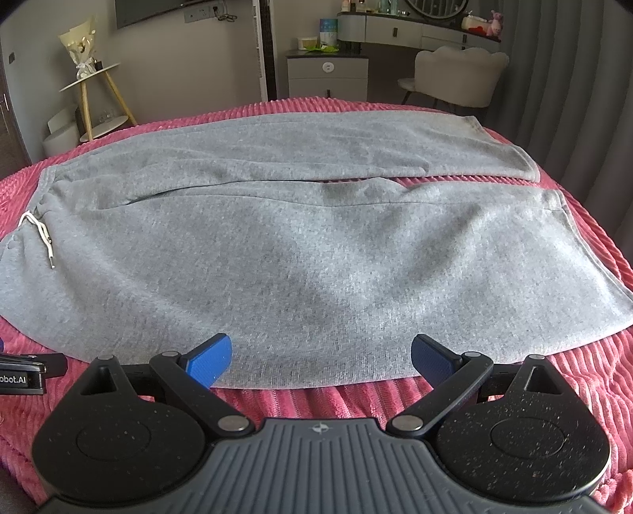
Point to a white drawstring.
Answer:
[42,233]

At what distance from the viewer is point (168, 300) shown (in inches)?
11.51

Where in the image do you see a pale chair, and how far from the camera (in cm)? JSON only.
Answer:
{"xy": [455, 75], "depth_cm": 130.1}

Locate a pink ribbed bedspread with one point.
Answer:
(574, 376)

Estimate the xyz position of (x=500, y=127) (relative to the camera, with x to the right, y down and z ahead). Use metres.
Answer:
(1.210, -1.042, 1.582)

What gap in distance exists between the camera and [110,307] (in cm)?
27.0

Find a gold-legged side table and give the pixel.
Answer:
[86,112]

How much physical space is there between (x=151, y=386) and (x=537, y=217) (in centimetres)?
51.4

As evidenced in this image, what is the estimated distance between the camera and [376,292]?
297 millimetres

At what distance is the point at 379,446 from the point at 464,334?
0.809 feet

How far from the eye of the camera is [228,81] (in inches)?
77.28

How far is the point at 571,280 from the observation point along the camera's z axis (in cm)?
30.5

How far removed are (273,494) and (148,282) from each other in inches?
13.42

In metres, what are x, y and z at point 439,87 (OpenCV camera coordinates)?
(0.685, -1.146, 1.412)

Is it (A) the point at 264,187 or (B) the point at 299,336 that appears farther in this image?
(A) the point at 264,187

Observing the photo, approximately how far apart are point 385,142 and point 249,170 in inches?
10.75

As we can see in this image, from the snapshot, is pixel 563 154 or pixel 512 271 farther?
pixel 563 154

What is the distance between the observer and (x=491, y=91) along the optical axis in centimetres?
141.7

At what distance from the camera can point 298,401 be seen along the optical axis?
0.755 feet

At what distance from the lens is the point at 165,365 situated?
81mm

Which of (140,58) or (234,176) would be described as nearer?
(234,176)
